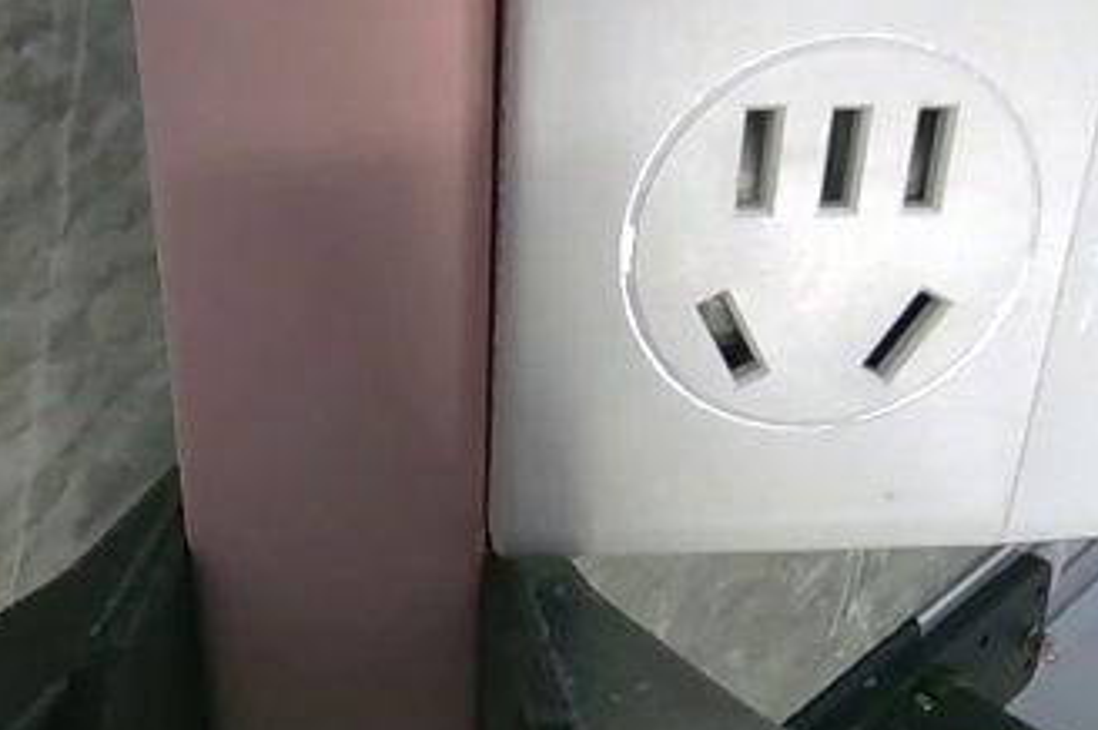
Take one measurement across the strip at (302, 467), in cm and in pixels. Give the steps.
Physical size: about 2.5 cm
Endpoints: (182, 467), (483, 467)
Size in pixels = 483 - 182 = 301 px
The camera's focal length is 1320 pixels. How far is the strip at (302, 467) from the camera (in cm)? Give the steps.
Depth = focal length * physical size / size in pixels = 1320 * 2.5 / 301 = 11.0 cm
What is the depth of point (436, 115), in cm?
9.4
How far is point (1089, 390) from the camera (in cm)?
10.6
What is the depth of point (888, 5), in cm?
9.1
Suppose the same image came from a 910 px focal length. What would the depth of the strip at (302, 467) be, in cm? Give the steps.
Depth = focal length * physical size / size in pixels = 910 * 2.5 / 301 = 7.6 cm
